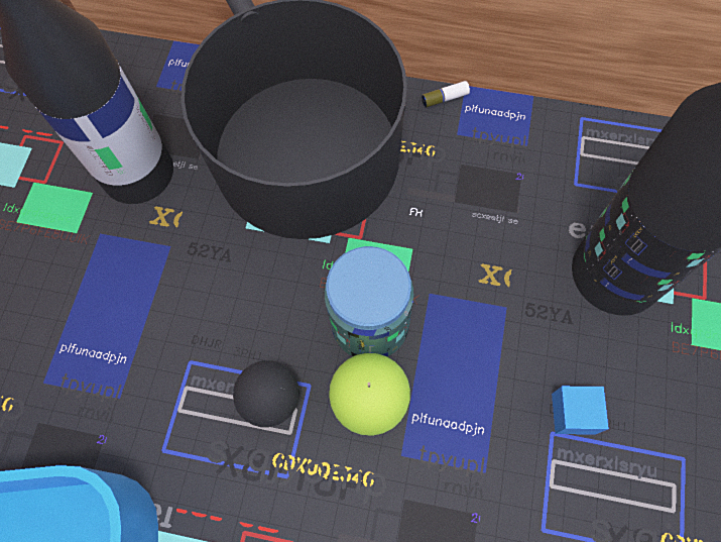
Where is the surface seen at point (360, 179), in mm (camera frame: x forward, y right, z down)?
(568, 0, -80)

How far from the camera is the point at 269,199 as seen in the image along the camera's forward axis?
56.8 cm

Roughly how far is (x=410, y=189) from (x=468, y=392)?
0.699ft

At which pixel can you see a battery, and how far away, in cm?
(445, 94), 69.0 cm

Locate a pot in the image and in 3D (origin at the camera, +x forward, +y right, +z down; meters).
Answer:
(296, 111), at (0.698, -0.068, -0.171)

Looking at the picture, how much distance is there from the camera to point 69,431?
58.6 cm

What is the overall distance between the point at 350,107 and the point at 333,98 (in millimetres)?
22

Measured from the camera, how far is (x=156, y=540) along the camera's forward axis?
0.547 m

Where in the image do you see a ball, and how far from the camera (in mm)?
[265, 394], 536 mm

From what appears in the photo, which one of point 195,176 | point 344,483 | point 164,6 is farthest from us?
point 164,6

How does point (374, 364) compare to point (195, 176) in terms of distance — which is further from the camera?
point (195, 176)

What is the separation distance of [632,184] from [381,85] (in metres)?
0.284

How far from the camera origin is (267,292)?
2.062 feet

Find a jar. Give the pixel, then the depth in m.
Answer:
[369, 301], 0.507 m

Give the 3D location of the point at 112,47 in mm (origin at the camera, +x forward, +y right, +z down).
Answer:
(740, -281, -253)

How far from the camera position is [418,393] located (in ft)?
1.933

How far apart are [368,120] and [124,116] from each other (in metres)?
0.250

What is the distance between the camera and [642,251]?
1.624ft

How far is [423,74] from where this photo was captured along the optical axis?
106.5 cm

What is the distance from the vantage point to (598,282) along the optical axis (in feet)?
1.894

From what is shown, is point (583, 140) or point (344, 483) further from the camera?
point (583, 140)
